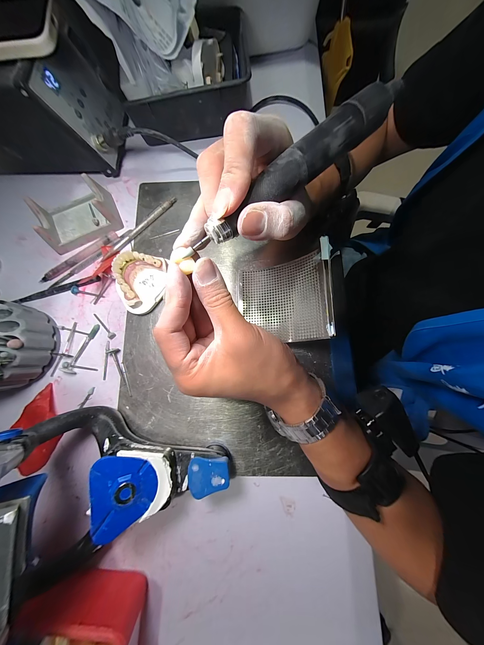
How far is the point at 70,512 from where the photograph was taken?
230mm

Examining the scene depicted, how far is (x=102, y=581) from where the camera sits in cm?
20.3

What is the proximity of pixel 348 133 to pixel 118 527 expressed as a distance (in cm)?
35.1

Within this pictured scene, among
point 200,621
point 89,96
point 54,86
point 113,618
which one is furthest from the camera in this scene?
point 89,96

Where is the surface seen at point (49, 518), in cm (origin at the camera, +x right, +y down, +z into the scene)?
(-21.9, 22.2, 23.0)

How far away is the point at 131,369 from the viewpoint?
259 mm

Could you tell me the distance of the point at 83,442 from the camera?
24.5 centimetres

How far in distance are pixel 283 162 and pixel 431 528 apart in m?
0.30

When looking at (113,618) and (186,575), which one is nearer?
(113,618)

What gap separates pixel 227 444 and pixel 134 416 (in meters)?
0.12

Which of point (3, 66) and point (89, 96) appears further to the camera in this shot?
point (89, 96)

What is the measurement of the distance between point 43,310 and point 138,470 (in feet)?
0.81

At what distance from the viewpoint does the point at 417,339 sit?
0.23 meters

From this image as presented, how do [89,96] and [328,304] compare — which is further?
[89,96]

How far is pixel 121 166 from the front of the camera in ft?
1.04

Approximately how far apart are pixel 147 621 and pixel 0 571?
0.18 m

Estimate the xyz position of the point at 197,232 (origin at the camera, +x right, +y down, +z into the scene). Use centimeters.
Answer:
(-3.0, -6.1, 13.8)

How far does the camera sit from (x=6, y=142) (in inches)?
10.18

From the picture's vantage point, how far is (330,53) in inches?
14.55

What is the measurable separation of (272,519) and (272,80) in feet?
2.12

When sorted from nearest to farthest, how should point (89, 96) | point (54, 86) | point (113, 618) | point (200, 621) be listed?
point (113, 618) → point (200, 621) → point (54, 86) → point (89, 96)

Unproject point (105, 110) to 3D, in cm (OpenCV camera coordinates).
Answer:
(-19.2, -29.8, 28.6)

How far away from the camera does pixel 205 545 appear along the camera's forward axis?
220mm
